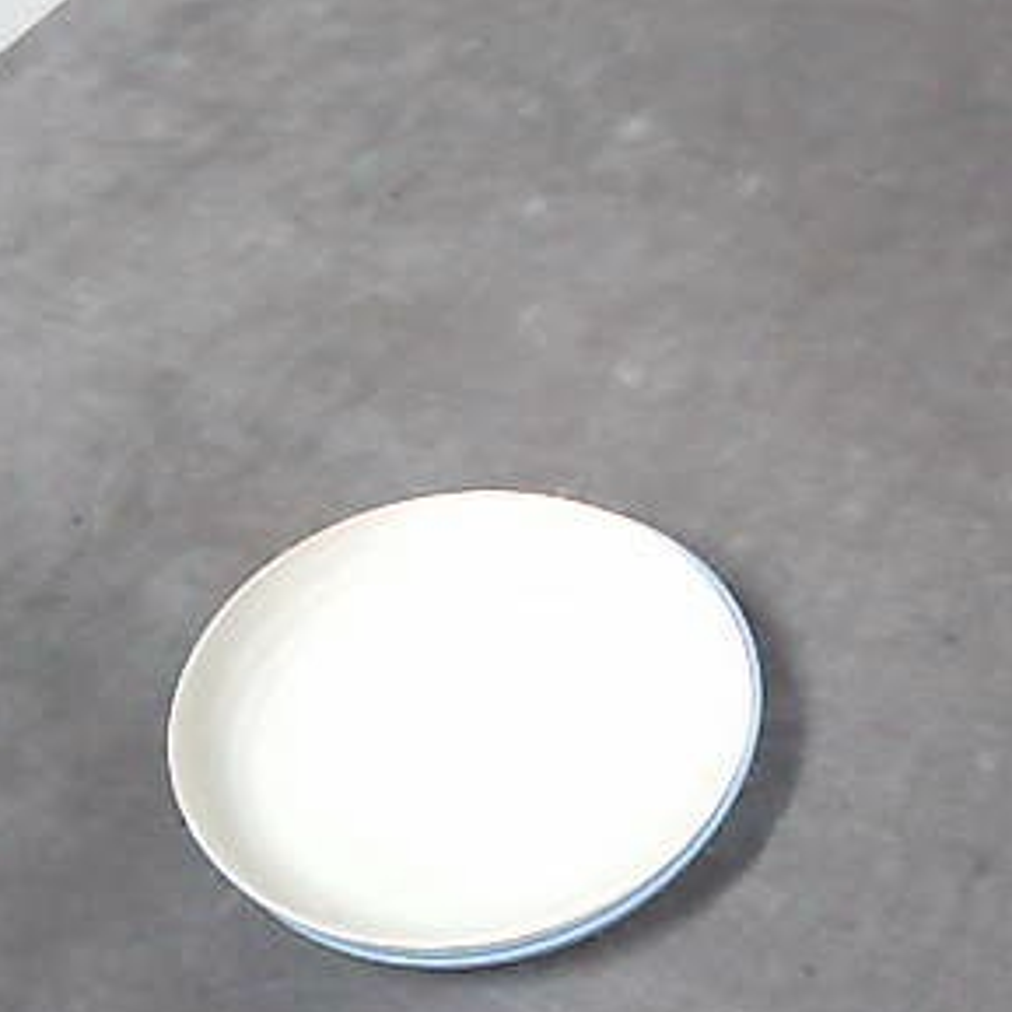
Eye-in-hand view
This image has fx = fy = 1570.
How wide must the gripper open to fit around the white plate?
Around 21.1 cm across.
